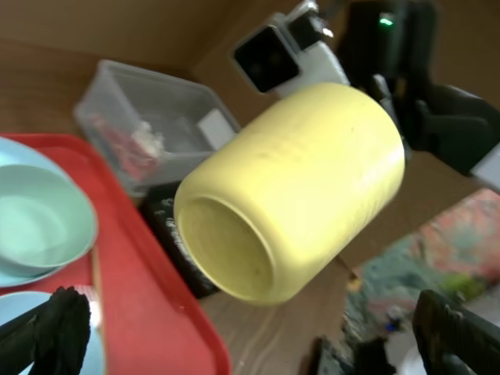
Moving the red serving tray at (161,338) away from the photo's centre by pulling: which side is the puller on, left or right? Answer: left
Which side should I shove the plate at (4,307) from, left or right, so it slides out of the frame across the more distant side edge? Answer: left
